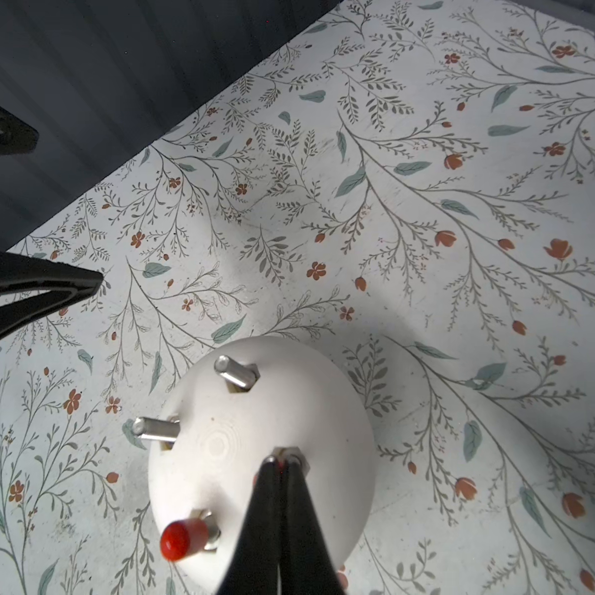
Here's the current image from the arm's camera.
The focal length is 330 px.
Lengthwise, the red cap comes in at around 0.016 m.
The depth at the red cap is 0.111 m.
